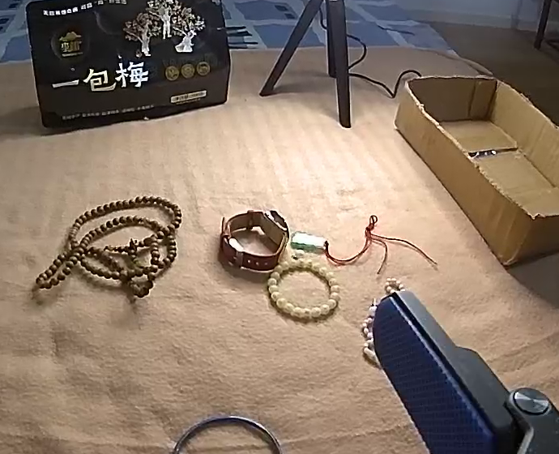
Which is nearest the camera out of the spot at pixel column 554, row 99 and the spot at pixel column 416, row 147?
spot at pixel column 416, row 147
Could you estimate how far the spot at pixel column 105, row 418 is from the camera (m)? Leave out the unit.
0.302
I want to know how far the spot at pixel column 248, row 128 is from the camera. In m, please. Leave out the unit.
0.582
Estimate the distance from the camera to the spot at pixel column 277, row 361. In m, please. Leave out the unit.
0.356
